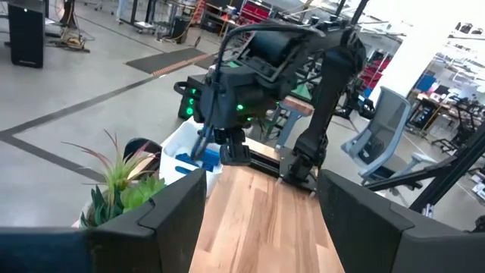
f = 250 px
Input: How far should the hand move laterally to line up with the potted plant near column 126, row 192? Use a full sentence.
Output: Compared with the fingertips, the potted plant near column 126, row 192 sits off to the side by 14.9 cm to the left.
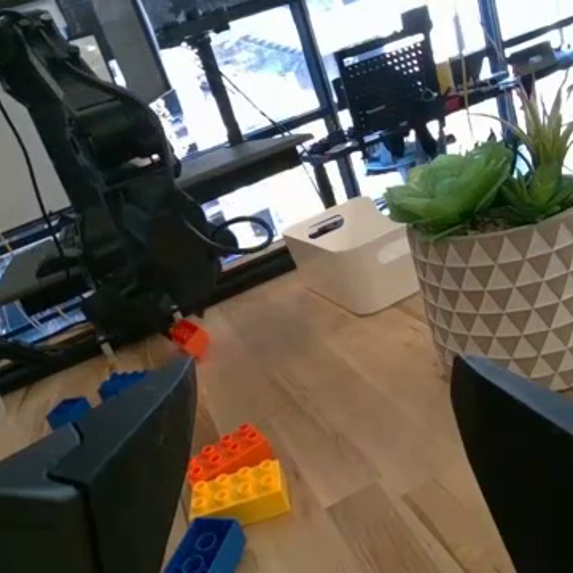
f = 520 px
Input: How far should the hand move laterally to line up with the red-orange block near column 241, row 451? Use a full sentence.
Output: Compared with the fingertips, the red-orange block near column 241, row 451 sits off to the side by 3.9 cm to the left.
